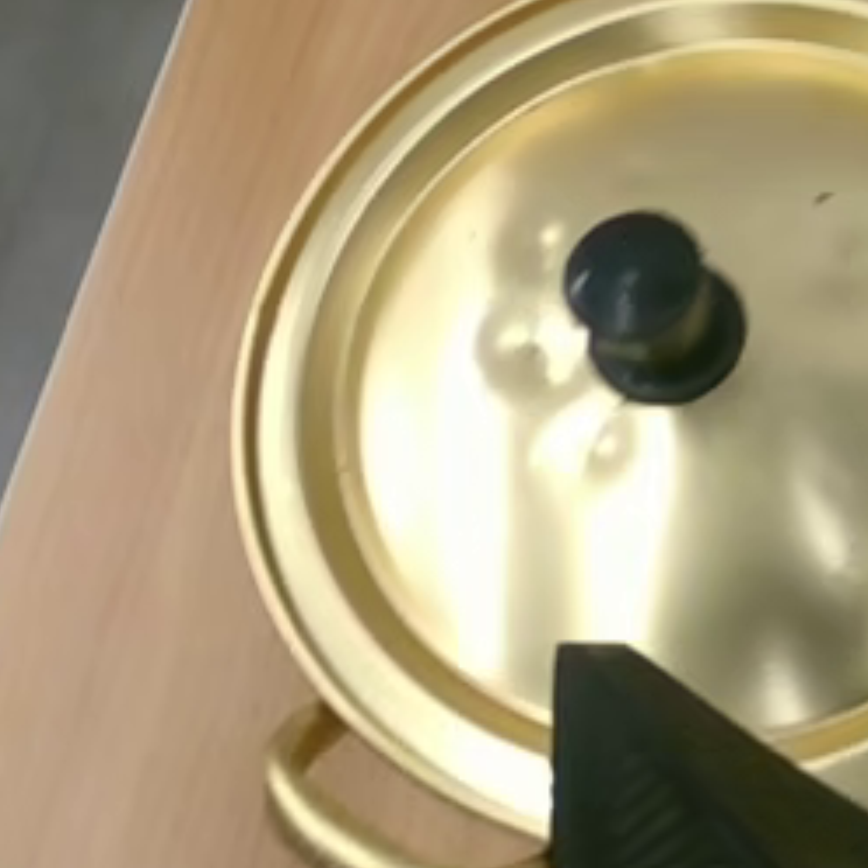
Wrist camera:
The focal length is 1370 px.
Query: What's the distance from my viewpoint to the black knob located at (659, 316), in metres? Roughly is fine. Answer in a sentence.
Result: The black knob located at (659, 316) lies at roughly 0.21 metres from the camera.
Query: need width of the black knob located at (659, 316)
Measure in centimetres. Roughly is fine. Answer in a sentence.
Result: To fit around the black knob located at (659, 316), the fingers should spread 2 centimetres.
